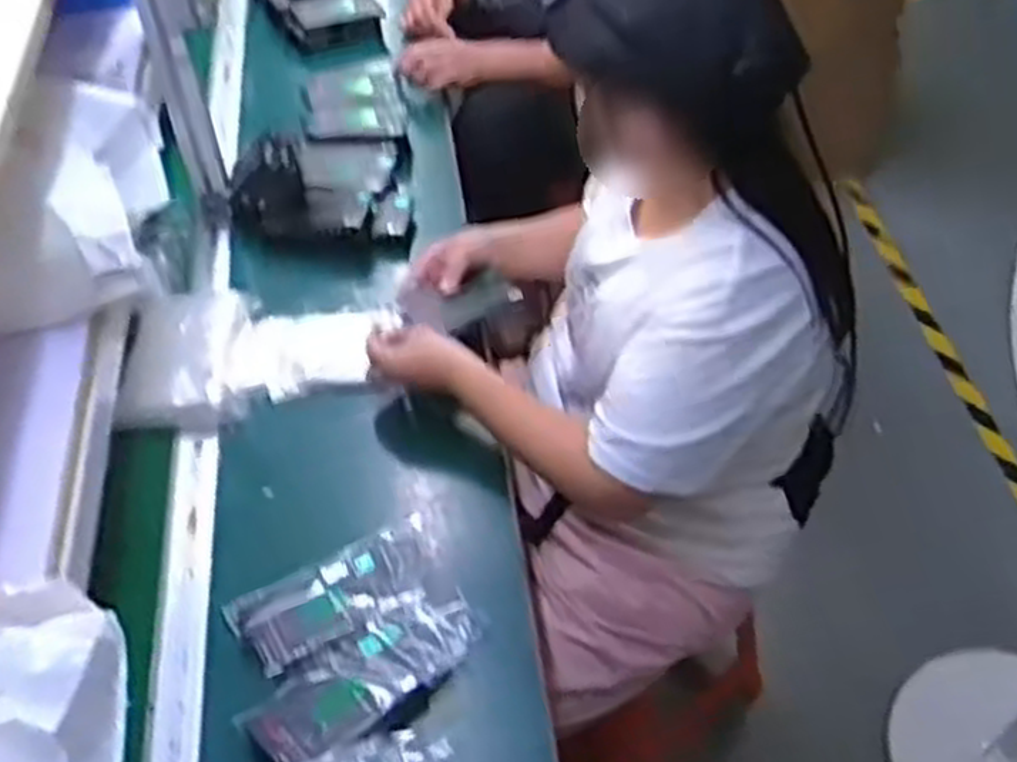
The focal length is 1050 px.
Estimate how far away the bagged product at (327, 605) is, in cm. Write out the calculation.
Edges: (238, 638), (431, 542)
True size ≈ 20.5 cm
Apparent size = √((431 − 238)² + (638 − 542)²) = 216 px
Depth = focal length × true size ÷ apparent size = 1050 × 20.5 ÷ 216 = 99.7 cm
